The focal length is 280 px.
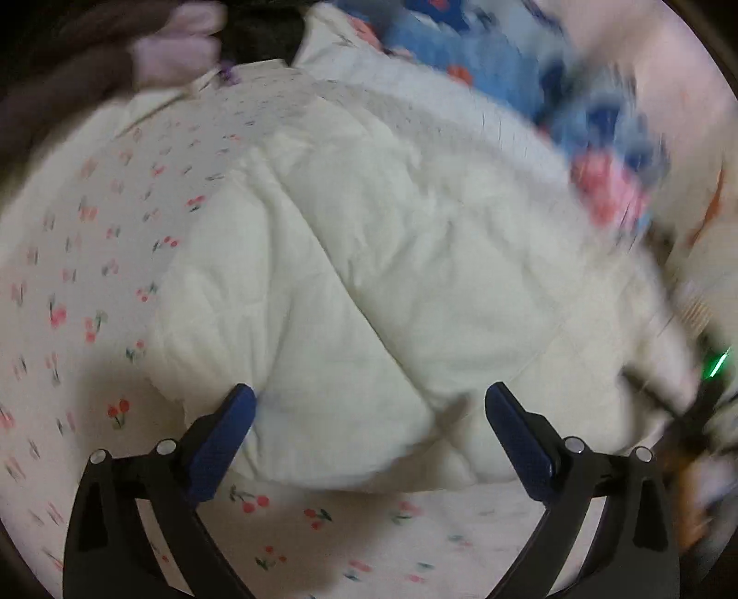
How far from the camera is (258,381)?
9.8cm

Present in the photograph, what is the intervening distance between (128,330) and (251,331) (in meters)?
0.07

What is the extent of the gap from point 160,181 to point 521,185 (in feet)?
1.72

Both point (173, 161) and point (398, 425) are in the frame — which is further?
point (173, 161)

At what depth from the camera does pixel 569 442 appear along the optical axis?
6.1 centimetres

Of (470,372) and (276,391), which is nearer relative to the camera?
(276,391)

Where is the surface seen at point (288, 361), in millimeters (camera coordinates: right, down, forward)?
(-32, 21, 105)

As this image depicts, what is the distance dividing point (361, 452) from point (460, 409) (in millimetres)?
48

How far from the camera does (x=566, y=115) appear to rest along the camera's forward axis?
0.63m

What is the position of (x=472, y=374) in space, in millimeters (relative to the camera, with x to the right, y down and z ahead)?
(48, 32, 124)

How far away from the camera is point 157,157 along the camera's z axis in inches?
6.45

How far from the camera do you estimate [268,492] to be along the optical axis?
3.85 inches

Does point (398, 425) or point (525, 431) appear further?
point (398, 425)

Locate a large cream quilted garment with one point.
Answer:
[392, 285]

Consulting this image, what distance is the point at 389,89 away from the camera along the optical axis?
1.501 feet

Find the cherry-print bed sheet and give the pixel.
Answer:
(83,285)

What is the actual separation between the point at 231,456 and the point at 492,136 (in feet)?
2.39

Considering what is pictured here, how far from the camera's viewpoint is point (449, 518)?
113 millimetres

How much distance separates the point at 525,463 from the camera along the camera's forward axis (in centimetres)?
6.9
